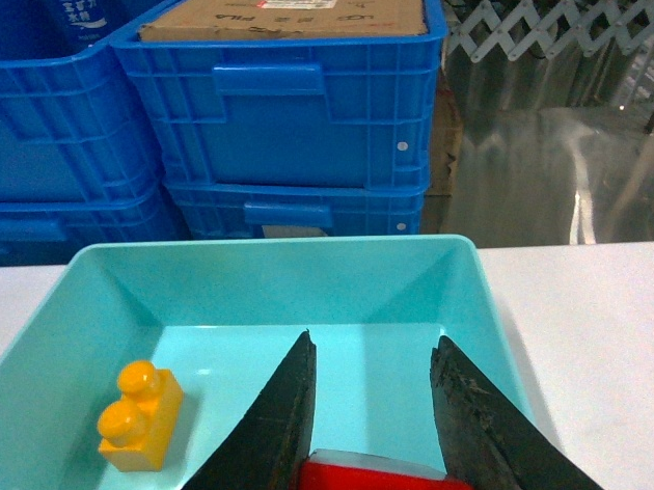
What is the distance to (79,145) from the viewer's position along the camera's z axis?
43.0 cm

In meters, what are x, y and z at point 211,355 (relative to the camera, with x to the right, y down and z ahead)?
(-0.103, 0.099, 0.370)

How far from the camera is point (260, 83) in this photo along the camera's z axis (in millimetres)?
392

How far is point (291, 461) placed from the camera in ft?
0.235

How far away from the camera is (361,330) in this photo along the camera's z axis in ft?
1.237

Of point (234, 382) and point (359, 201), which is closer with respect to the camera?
point (234, 382)

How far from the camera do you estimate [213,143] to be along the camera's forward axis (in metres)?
0.459

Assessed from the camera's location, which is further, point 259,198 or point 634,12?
point 634,12

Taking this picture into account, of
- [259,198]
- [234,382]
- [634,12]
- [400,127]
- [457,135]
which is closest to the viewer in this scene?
[234,382]

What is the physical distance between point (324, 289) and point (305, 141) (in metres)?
0.171

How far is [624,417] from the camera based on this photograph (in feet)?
1.011

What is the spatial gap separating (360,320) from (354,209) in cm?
15.1

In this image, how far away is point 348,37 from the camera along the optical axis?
377mm

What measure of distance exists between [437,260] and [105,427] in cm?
26.0

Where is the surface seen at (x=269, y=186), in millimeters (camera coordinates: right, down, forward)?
(-67, -68, 488)

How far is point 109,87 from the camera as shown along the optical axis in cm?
42.1

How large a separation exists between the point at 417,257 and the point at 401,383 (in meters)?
0.103
